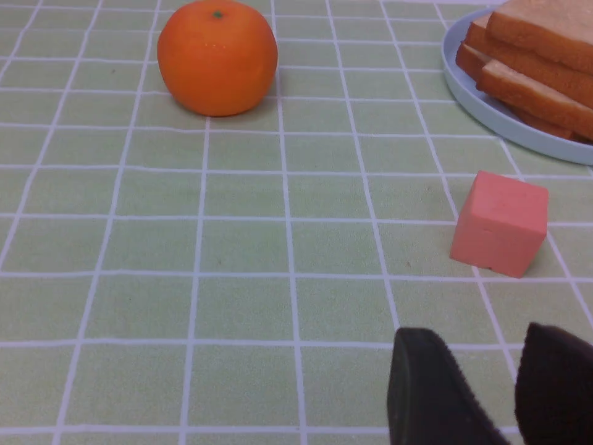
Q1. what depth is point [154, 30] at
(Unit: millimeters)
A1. Depth: 443 mm.

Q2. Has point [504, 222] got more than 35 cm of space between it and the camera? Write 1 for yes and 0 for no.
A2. 0

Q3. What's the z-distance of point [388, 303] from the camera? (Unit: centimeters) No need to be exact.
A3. That's 28 cm.

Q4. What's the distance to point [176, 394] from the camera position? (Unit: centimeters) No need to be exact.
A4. Maybe 23 cm.

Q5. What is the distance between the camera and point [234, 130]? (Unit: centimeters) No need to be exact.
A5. The camera is 36 cm from point [234, 130].

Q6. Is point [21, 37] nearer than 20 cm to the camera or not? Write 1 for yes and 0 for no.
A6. 0

